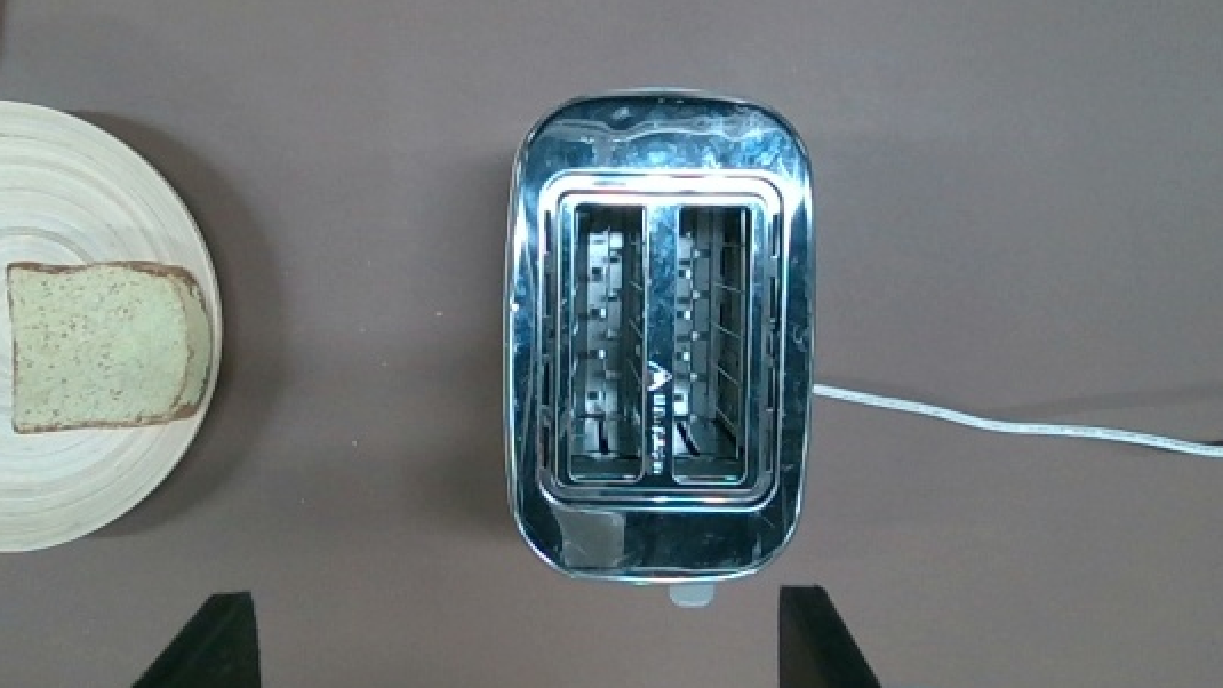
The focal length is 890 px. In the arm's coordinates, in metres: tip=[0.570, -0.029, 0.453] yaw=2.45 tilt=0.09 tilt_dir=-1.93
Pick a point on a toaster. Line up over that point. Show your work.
Toaster: at (664, 330)
Going straight down, the gripper lands at: (566, 383)
Offset right in the image ≈ 0.049 m
Offset up in the image ≈ 0.026 m
Image right, in the arm's axes = (cos(yaw), sin(yaw)) = (cos(2.45), sin(2.45)) = (-0.770, 0.638)
Image up, in the arm's axes = (-sin(yaw), cos(yaw)) = (-0.638, -0.770)
Move = offset right × image right + offset up × image up = 0.049 × (-0.770, 0.638) + 0.026 × (-0.638, -0.770) = (-0.054, 0.011) m
Goal = tip + move = (0.570, -0.029) + (-0.054, 0.011) = (0.516, -0.018) m
Distance to move = √((-0.054)² + 0.011²) = 0.055 m
Lined up to begin with (within 0.02 m)? 0.055 ≥ 0.02, so no
